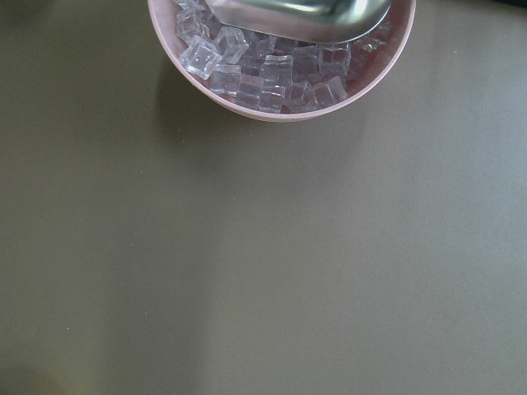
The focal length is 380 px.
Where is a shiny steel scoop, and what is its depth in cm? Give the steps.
Position in the image: (296, 17)
Endpoints: (220, 22), (380, 22)
Size in pixels = 380 − 220 = 160 px
Real size ≈ 12.7 cm
Depth = focal length × real size / size in pixels = 380 × 12.7 / 160 = 30.2 cm
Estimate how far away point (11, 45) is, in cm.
36.3
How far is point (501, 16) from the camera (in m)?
0.392
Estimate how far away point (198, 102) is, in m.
0.370
